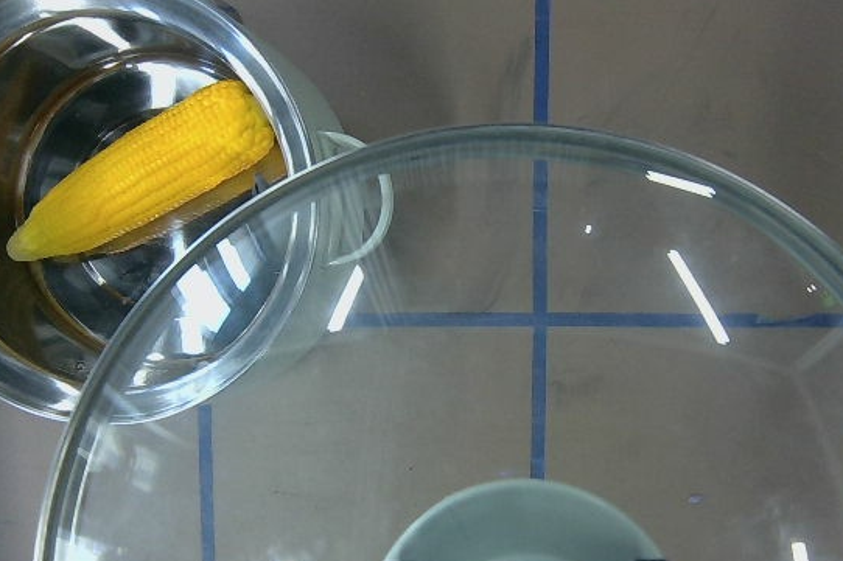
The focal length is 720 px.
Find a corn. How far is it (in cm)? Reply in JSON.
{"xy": [215, 134], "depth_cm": 40.8}
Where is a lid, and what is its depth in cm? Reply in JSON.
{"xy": [585, 311], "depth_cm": 48.1}
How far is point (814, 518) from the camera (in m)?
0.493
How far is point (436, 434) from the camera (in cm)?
47.5
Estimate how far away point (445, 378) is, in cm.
47.8
